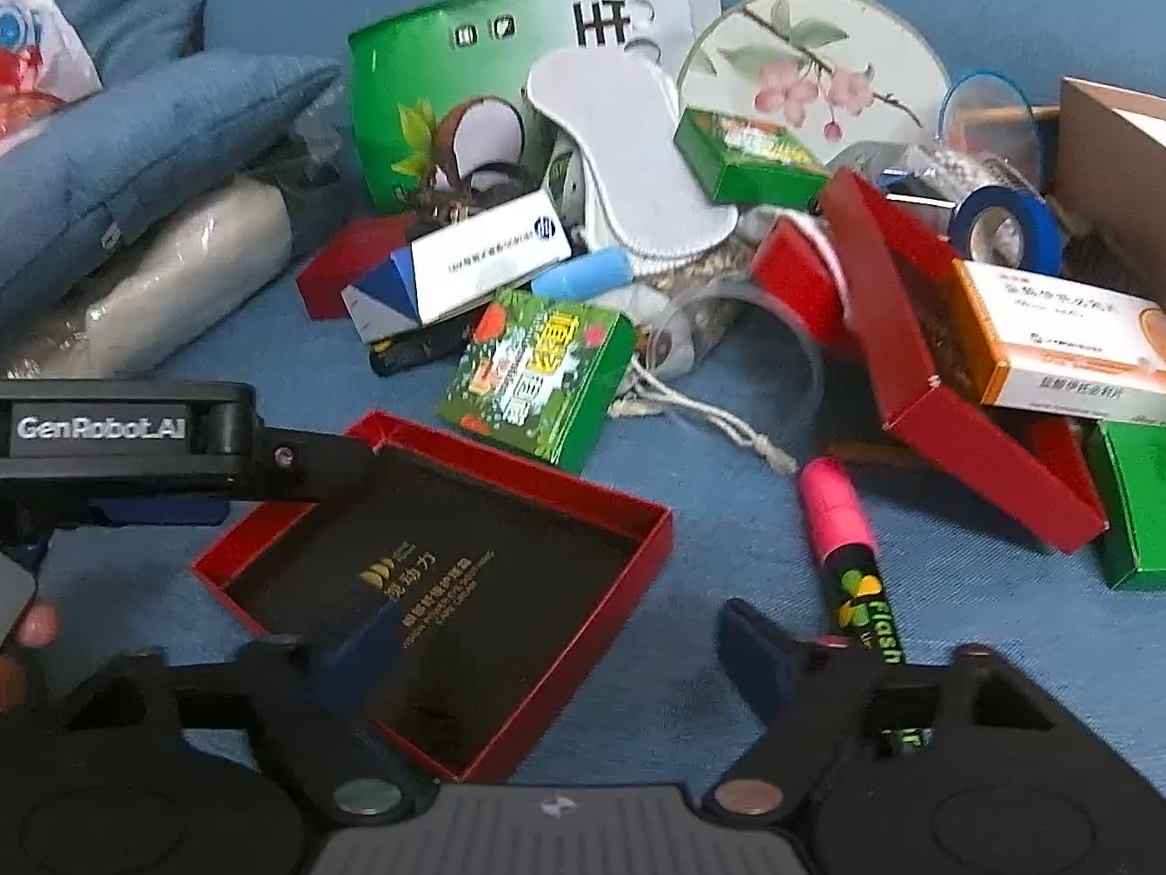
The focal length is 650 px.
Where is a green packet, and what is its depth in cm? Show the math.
Position in the image: (541, 367)
Endpoints: (506, 447), (568, 302)
Apparent span = sqrt((568 - 506)^2 + (447 - 302)^2) = 158 px
Physical span: about 5.9 cm
Distance from the camera = focal length * physical span / apparent span = 650 * 5.9 / 158 = 24.3 cm
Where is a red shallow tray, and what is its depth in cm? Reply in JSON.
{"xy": [628, 516], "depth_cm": 19.6}
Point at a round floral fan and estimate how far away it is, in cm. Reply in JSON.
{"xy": [826, 65], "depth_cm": 34.6}
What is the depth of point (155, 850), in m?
0.042
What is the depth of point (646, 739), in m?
0.160
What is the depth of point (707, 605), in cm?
18.9
